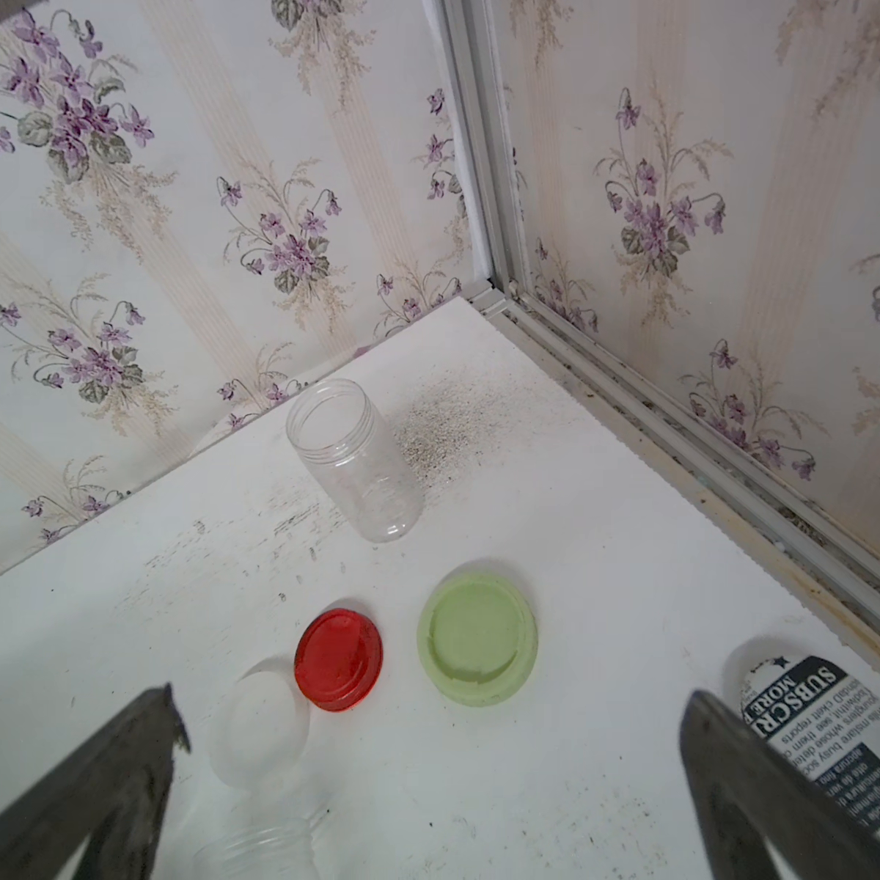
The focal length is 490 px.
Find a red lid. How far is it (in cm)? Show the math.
Location: (339, 658)
Opposite edges: (299, 640), (377, 679)
Apparent span = sqrt((377 - 299)^2 + (679 - 640)^2) = 87 px
True span ≈ 6.5 cm
Distance = focal length * true span / apparent span = 490 * 6.5 / 87 = 36.6 cm
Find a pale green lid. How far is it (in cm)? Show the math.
Location: (476, 640)
Opposite edges: (418, 624), (537, 650)
Apparent span = sqrt((537 - 418)^2 + (650 - 624)^2) = 122 px
True span ≈ 8.1 cm
Distance = focal length * true span / apparent span = 490 * 8.1 / 122 = 32.5 cm
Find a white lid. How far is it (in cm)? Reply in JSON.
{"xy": [259, 732], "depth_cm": 33.7}
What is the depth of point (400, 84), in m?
0.483
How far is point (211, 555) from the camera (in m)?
0.454
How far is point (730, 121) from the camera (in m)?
0.297
